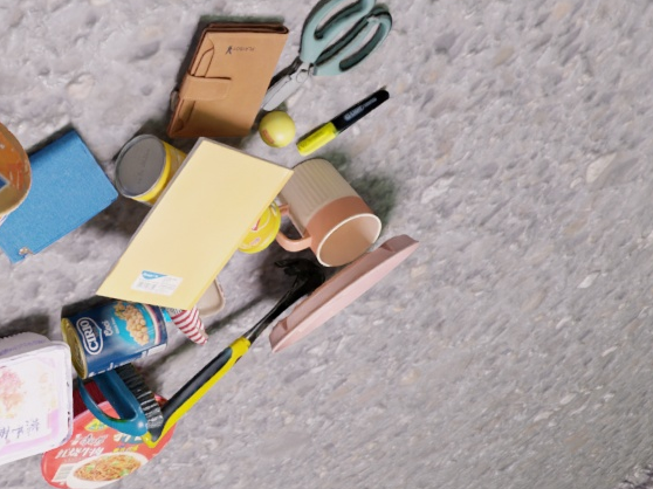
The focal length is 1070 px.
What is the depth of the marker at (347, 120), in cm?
123.7
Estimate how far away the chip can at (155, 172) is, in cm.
117.4
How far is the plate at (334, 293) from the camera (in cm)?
134.0
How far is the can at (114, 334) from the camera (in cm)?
127.4
